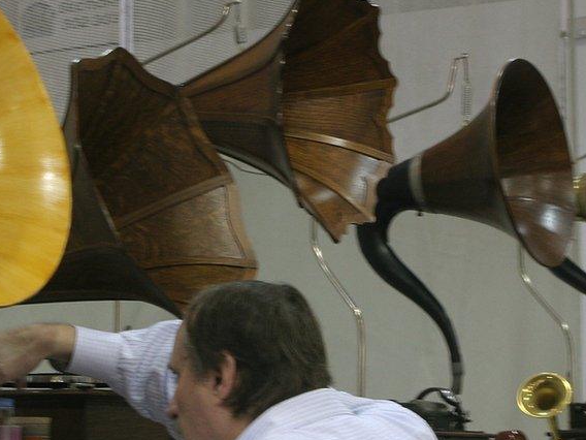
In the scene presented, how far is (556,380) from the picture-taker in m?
7.58

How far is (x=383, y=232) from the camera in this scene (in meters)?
7.17

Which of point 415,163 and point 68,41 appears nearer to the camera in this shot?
point 68,41

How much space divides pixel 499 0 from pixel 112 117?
5.81 m

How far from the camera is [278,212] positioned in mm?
7969

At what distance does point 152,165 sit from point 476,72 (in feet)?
16.7

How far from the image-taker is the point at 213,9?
7.08 meters

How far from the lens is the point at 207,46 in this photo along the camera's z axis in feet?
23.0

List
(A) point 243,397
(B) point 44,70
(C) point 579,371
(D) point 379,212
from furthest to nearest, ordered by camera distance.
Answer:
(C) point 579,371, (D) point 379,212, (B) point 44,70, (A) point 243,397

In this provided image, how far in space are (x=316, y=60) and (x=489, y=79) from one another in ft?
13.4

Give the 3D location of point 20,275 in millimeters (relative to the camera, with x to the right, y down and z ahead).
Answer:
(-381, 77, 3720)

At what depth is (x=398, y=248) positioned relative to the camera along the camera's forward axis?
9.14m

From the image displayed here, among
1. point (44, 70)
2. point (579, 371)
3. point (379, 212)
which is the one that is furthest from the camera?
point (579, 371)

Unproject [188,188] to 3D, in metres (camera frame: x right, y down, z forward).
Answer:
(-0.20, -0.06, 5.01)

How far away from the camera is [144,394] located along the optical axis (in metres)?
3.83

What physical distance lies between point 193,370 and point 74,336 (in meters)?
0.92

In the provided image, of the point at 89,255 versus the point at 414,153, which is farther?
the point at 414,153

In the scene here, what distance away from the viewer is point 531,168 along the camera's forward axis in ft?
25.3

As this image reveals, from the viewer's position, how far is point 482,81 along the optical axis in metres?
9.95

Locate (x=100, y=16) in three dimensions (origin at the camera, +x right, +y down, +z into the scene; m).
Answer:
(-0.45, -0.48, 6.24)

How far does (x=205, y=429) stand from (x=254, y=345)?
125 millimetres

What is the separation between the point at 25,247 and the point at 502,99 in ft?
12.8

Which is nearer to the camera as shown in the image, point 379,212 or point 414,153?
point 379,212
